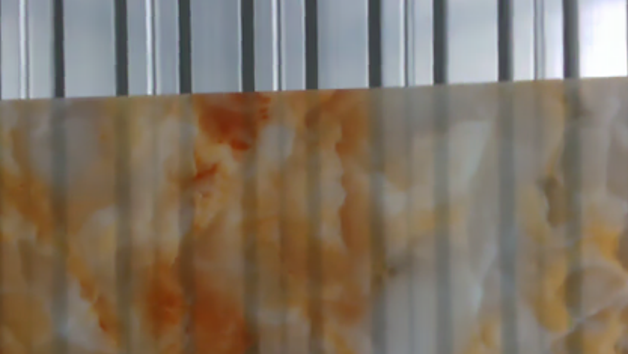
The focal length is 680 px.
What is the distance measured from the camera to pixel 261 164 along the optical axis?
0.432 meters

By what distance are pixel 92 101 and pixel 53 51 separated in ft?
0.134

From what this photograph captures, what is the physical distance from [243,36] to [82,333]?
0.707ft

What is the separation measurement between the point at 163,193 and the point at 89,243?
0.057 meters

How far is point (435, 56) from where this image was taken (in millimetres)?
441

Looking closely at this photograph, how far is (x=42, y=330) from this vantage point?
1.387 feet

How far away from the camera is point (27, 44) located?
431 mm

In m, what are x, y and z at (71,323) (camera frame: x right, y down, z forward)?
(-0.154, 0.093, 0.424)

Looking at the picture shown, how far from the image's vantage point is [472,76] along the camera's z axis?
44.1 cm

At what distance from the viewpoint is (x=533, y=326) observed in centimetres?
43.5

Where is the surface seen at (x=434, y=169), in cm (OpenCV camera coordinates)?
(7.6, -0.5, 43.6)

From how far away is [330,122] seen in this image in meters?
0.435

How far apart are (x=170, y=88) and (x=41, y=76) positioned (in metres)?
0.083

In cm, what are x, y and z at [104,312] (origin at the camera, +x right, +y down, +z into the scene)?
(-13.3, 8.6, 42.5)

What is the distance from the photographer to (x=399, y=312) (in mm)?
432

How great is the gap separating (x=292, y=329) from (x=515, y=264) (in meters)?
0.147

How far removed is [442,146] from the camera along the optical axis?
1.435ft

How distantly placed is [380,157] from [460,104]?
6.0 centimetres
